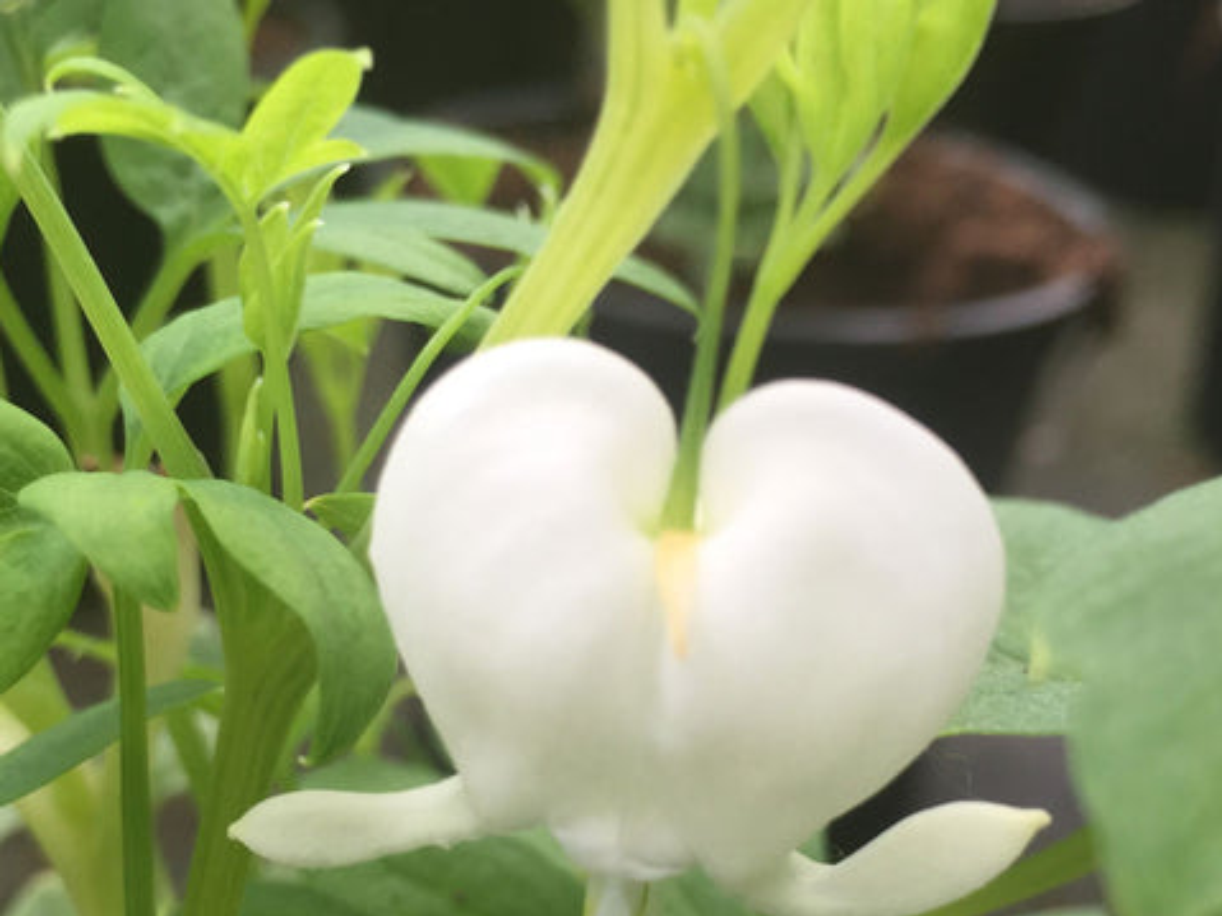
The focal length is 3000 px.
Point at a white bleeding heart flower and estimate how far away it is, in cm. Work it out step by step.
Pixel: (672, 654)
Edge pixels: (381, 593), (1039, 815)
Apparent span = sqrt((1039 - 381)^2 + (815 - 593)^2) = 694 px
Physical span ≈ 2.5 cm
Distance = focal length * physical span / apparent span = 3000 * 2.5 / 694 = 10.8 cm
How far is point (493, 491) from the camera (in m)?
0.11
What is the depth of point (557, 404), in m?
0.11
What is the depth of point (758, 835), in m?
0.11
